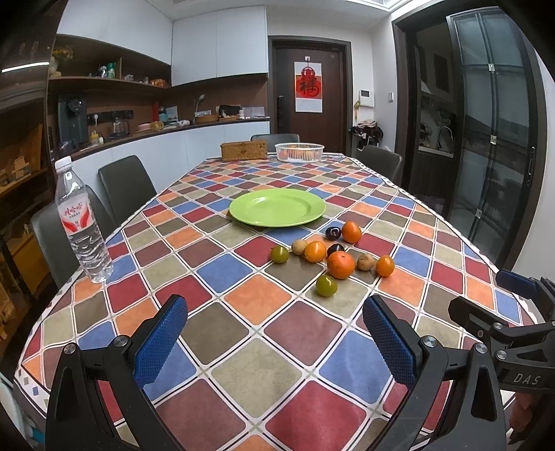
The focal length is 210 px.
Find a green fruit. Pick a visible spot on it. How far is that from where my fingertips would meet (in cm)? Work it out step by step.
Where the fingertips would meet: pixel (274, 291), depth ≈ 13.1 cm
Green fruit: pixel (326, 285), depth ≈ 25.9 cm
Forward = object depth − fingertip depth = 25.9 − 13.1 = 12.8 cm
Right of the fingertips ≈ 6.5 cm
Down from the fingertips ≈ 2.8 cm
Total distance = √(forward² + right² + down²) = √(12.8² + 6.5² + 2.8²) = 14.6 cm
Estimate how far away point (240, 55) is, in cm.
153.1
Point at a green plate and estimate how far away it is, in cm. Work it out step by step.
Pixel: (278, 207)
Edges: (229, 207), (325, 207)
Apparent size = 325 − 229 = 96 px
True size ≈ 21.8 cm
Distance = focal length × true size / apparent size = 210 × 21.8 / 96 = 47.7 cm
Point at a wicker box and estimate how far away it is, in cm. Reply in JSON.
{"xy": [245, 149], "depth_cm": 108.6}
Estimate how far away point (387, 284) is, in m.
0.277
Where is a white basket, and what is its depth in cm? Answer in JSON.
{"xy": [291, 152], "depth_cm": 99.9}
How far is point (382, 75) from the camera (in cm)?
163.3
